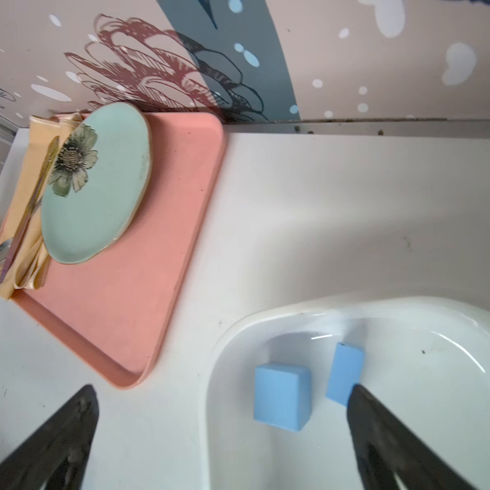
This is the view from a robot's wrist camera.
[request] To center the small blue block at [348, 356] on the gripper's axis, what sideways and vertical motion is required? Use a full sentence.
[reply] It's 72 mm to the right and 38 mm down in the gripper's frame.
